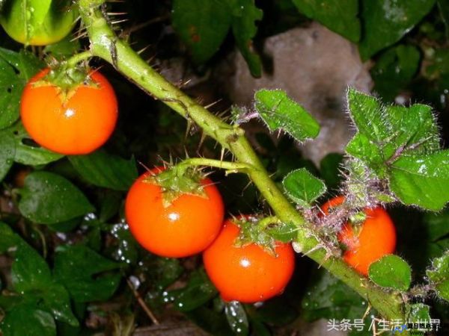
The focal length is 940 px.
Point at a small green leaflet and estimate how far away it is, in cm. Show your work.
Location: (285, 114)
Edge pixels: (255, 94), (316, 135)
Apparent size = sqrt((316 - 255)^2 + (135 - 94)^2) = 73 px
Physical size ≈ 1.8 cm
Depth = focal length * physical size / apparent size = 940 * 1.8 / 73 = 23.2 cm
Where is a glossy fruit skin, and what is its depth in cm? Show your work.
Location: (173, 219)
Edge pixels: (125, 210), (221, 225)
Apparent size = sqrt((221 - 125)^2 + (225 - 210)^2) = 97 px
Physical size ≈ 2.6 cm
Depth = focal length * physical size / apparent size = 940 * 2.6 / 97 = 25.2 cm
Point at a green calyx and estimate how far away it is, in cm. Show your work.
Location: (179, 183)
Edge pixels: (147, 180), (204, 178)
Apparent size = sqrt((204 - 147)^2 + (180 - 178)^2) = 57 px
Physical size ≈ 1.5 cm
Depth = focal length * physical size / apparent size = 940 * 1.5 / 57 = 24.7 cm
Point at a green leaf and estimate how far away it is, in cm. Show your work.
Location: (389, 131)
Edge pixels: (355, 126), (438, 138)
Apparent size = sqrt((438 - 355)^2 + (138 - 126)^2) = 84 px
Physical size ≈ 2.0 cm
Depth = focal length * physical size / apparent size = 940 * 2.0 / 84 = 22.4 cm
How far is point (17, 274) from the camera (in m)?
0.363
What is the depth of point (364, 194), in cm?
22.9
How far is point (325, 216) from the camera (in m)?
0.241
